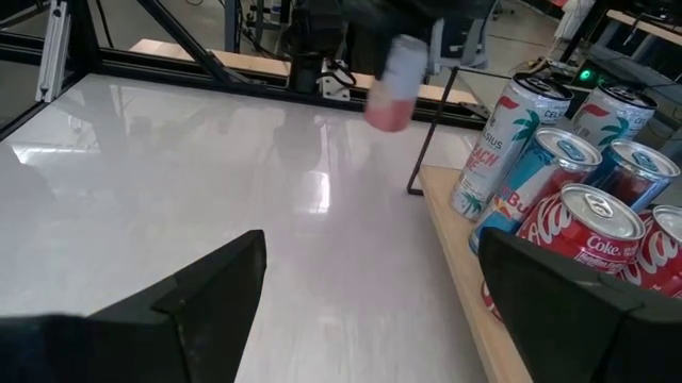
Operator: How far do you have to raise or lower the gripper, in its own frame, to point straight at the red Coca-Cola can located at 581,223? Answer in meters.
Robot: Down by 0.042m
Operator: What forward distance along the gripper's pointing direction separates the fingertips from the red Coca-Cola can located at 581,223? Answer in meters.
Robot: 0.104m
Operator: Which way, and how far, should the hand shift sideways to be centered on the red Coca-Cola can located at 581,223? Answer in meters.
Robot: Right by 0.145m
